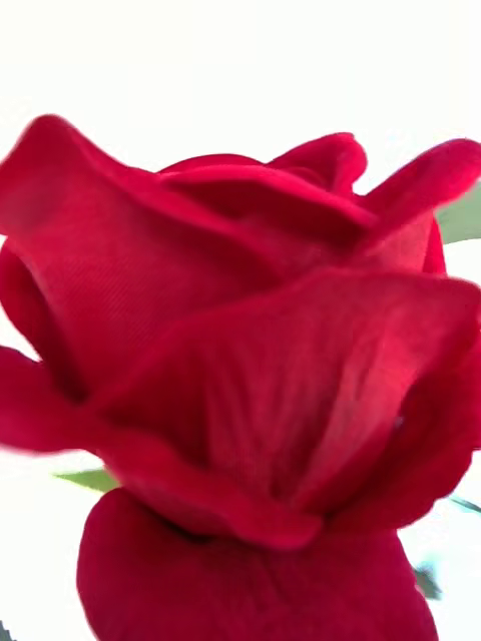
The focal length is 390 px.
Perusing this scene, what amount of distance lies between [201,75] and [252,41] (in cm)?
4.4

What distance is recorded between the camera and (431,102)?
11.80 inches

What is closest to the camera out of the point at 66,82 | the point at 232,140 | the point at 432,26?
the point at 66,82

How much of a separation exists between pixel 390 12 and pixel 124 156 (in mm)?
231

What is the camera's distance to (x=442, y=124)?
30.3cm

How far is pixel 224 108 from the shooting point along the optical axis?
0.245 metres

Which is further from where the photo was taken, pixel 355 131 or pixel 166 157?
pixel 355 131

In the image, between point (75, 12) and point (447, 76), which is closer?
point (75, 12)

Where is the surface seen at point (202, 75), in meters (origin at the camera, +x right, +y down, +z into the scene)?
(-0.022, -0.152, 0.240)

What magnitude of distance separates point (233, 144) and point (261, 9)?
0.094m

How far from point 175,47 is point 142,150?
68 mm

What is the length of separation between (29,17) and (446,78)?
0.293m

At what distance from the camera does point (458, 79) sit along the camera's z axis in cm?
30.9

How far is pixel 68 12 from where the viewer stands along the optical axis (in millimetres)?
215

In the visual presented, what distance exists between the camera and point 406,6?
11.49 inches

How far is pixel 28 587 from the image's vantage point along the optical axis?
0.206m

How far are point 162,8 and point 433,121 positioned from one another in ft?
0.687

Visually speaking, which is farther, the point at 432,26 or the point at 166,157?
the point at 432,26

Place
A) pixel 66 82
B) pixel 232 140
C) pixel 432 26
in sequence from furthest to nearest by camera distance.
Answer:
1. pixel 432 26
2. pixel 232 140
3. pixel 66 82

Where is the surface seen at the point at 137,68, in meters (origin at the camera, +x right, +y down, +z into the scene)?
(-0.059, -0.148, 0.227)

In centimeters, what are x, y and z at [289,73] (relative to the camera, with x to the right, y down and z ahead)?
(3.4, -16.5, 25.9)

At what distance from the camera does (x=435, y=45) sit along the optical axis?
30.1 centimetres

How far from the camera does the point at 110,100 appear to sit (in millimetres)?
222
